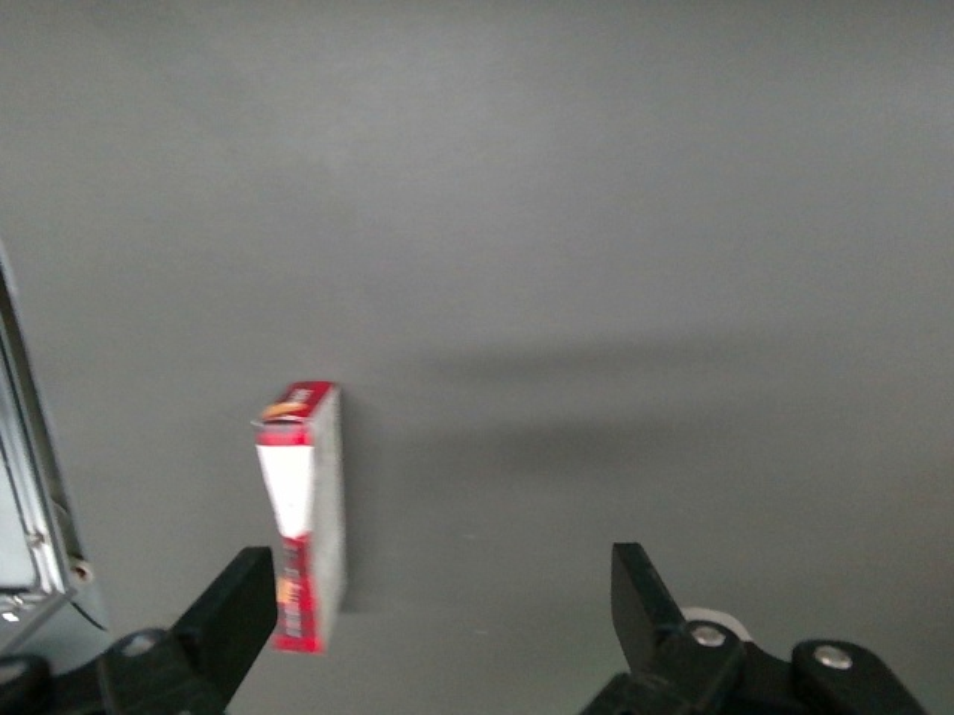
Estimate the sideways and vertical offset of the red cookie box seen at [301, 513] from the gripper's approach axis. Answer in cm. left: 12.7 centimetres; down: 11.1 centimetres
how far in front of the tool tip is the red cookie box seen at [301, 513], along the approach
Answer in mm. 276 millimetres
